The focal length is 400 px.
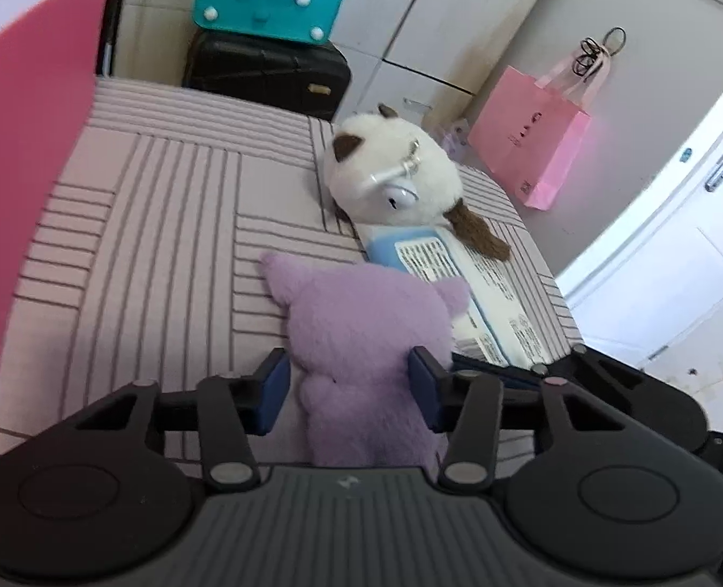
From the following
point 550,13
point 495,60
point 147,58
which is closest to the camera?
point 147,58

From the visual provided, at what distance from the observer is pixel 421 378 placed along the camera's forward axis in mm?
134

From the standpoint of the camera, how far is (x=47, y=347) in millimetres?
127

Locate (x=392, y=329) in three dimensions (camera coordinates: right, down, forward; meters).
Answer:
(0.012, 0.014, 0.161)

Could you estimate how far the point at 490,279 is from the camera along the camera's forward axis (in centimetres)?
25.2

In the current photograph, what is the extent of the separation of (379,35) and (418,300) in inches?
39.30

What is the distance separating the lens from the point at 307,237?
0.759 feet

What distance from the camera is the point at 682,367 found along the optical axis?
123.2 cm

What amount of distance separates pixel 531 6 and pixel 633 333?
1091 millimetres

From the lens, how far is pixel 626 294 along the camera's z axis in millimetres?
919

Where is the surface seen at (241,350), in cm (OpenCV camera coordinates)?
(-5.3, 2.6, 17.2)

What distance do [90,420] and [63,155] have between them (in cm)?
18.2

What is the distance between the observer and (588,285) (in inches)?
34.17

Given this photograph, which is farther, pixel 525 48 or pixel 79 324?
pixel 525 48

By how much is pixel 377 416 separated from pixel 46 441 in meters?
0.117

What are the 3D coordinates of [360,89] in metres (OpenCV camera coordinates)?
(0.000, -0.580, 1.038)

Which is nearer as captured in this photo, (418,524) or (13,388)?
(418,524)

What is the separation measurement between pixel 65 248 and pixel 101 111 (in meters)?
0.125

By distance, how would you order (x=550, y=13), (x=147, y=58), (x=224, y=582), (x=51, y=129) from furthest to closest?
1. (x=550, y=13)
2. (x=147, y=58)
3. (x=51, y=129)
4. (x=224, y=582)

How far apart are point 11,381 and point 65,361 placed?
0.027 metres

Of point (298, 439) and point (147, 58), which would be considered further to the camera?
point (147, 58)

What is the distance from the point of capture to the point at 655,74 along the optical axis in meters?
0.580

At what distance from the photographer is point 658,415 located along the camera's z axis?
131 mm
